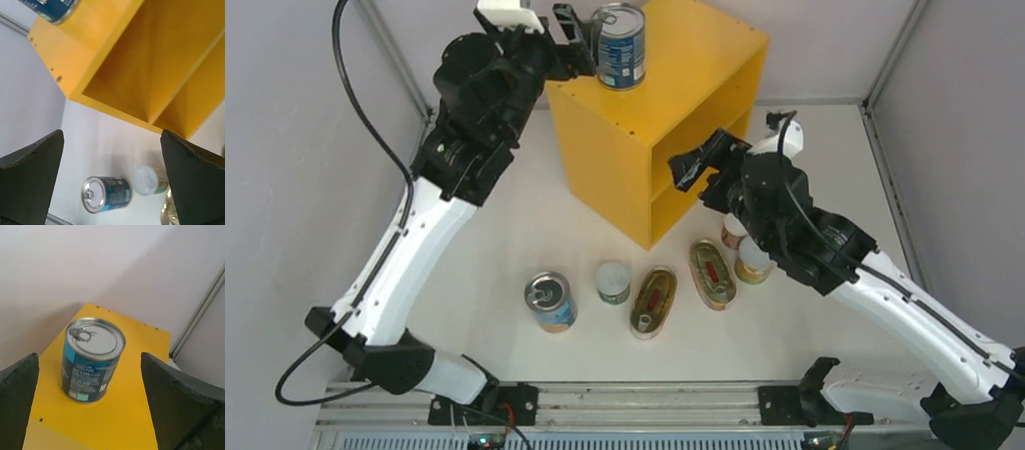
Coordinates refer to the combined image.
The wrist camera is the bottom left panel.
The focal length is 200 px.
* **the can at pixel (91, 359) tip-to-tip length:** 13 centimetres.
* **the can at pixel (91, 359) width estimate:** 8 centimetres.
